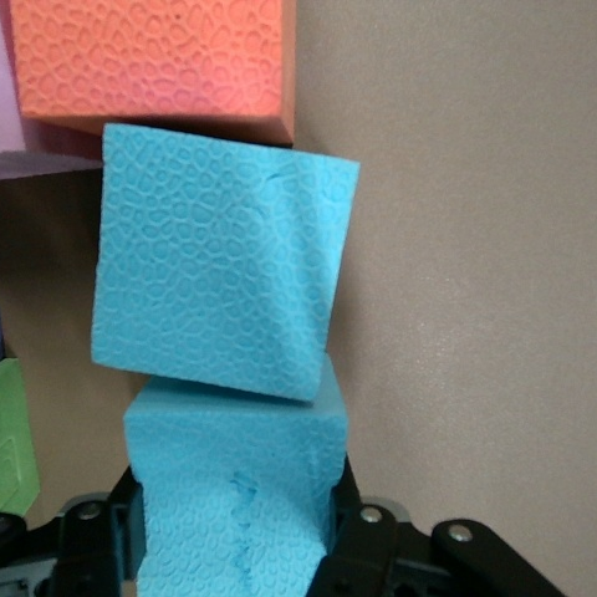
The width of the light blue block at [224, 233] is 5.7 centimetres.
